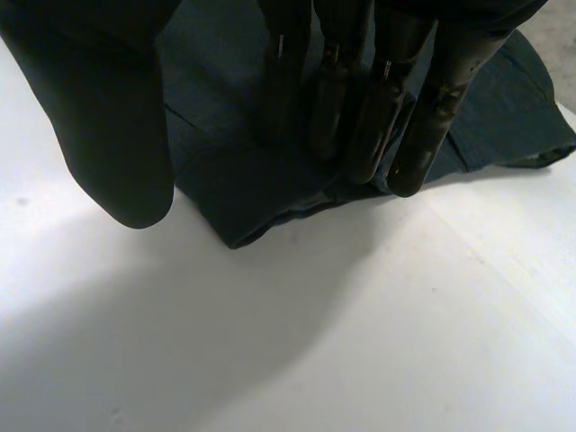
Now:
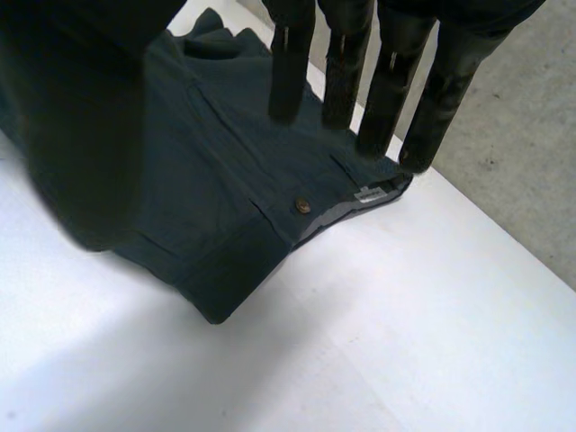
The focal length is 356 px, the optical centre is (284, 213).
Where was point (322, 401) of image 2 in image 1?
[411, 246]
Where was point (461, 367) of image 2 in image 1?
[567, 239]
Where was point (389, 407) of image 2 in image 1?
[490, 263]
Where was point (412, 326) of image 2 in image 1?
[504, 192]
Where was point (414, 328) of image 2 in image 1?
[507, 195]
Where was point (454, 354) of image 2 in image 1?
[558, 225]
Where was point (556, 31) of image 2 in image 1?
out of view
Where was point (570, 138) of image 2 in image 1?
out of view
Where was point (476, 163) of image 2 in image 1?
[560, 47]
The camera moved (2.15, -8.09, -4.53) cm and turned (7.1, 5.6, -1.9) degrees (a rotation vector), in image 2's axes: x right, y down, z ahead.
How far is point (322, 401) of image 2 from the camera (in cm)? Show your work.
Same point in image 1: (411, 246)
Lens distortion: small
With the camera's turn undone = (411, 246) rotated by (-7.1, -5.6, 1.9) degrees = (373, 293)
Parallax in y = 293 - 401 = -108 px
Pixels from centre = 293 - 213 = 80 px
Depth = (focal length * move down - pixels from centre * move ahead) / parallax = (356 * (-8.09) - 80 * (-4.53)) / (-108) = (-2880.04 - (-362.4)) / (-108) = -2517.64 / (-108) = 23.3 cm
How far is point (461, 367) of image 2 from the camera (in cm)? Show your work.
Same point in image 1: (567, 239)
Lens distortion: small
With the camera's turn undone = (567, 239) rotated by (-7.1, -5.6, 1.9) degrees = (517, 289)
Parallax in y = 289 - 367 = -78 px
Pixels from centre = 289 - 213 = 76 px
Depth = (focal length * move down - pixels from centre * move ahead) / parallax = (356 * (-8.09) - 76 * (-4.53)) / (-78) = (-2880.04 - (-344.28)) / (-78) = -2535.76 / (-78) = 32.5 cm
